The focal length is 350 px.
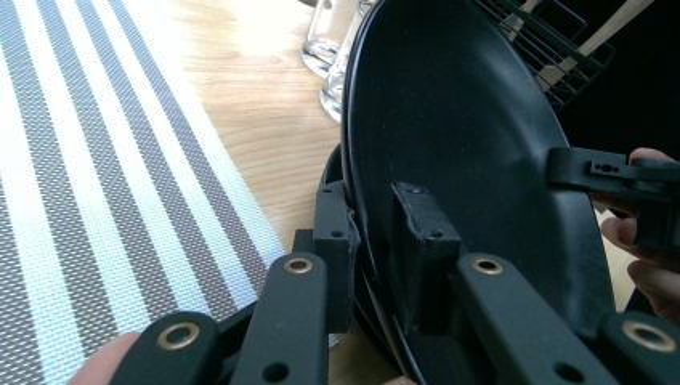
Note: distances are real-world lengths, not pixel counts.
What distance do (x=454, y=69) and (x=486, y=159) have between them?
5.7cm

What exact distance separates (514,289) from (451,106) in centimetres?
15.6

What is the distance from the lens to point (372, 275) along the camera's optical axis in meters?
0.09

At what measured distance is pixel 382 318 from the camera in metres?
0.09

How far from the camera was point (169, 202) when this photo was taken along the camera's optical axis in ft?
0.58

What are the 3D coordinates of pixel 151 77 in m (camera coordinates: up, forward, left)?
(0.077, 0.234, 0.127)

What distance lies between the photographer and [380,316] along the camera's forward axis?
0.293ft

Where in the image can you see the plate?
(457, 121)

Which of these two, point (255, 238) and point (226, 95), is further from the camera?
point (226, 95)

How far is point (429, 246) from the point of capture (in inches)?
2.97

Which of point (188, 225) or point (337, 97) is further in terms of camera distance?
point (337, 97)

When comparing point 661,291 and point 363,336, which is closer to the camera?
point 363,336

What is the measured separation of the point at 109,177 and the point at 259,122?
4.27 inches

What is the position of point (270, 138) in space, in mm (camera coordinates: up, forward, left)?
(38, 248, 49)

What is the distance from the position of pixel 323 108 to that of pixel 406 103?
0.14 metres

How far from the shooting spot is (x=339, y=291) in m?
0.08

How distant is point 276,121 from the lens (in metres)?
0.27

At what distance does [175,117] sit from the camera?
0.22 meters
